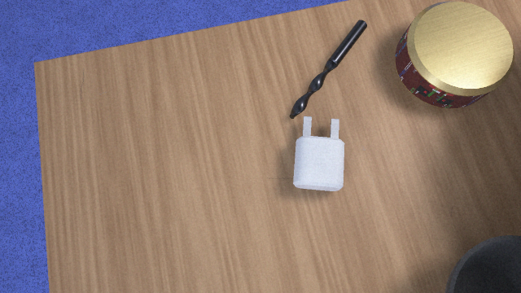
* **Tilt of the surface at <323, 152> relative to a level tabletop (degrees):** 0 degrees
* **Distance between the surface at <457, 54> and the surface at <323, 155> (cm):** 13 centimeters
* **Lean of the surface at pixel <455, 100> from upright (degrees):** 0 degrees
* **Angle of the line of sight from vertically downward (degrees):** 15 degrees
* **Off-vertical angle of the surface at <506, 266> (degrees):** 28 degrees
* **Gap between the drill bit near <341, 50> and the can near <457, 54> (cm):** 3 centimeters
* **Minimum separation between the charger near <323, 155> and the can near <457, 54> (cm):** 7 centimeters
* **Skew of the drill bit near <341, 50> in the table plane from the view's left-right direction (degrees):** 53 degrees
